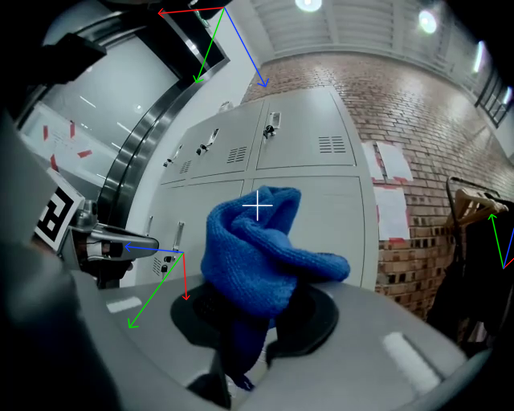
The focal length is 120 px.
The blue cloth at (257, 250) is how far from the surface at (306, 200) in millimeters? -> I'd say 218 mm.
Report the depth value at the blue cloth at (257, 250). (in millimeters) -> The camera is 69 mm from the blue cloth at (257, 250).
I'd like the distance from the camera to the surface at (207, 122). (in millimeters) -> Close to 613 mm.
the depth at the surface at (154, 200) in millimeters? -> It's roughly 539 mm from the lens.
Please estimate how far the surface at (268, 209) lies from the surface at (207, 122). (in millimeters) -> 784 mm
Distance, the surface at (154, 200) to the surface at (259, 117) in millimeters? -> Straight line: 663 mm.
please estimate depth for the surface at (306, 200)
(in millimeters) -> That's 255 mm.
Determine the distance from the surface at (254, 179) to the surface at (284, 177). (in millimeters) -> That's roughly 84 mm.
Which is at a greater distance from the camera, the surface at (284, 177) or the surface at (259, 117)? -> That would be the surface at (259, 117).
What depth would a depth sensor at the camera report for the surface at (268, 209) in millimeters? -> It's about 94 mm away.
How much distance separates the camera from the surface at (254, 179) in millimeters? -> Close to 328 mm.
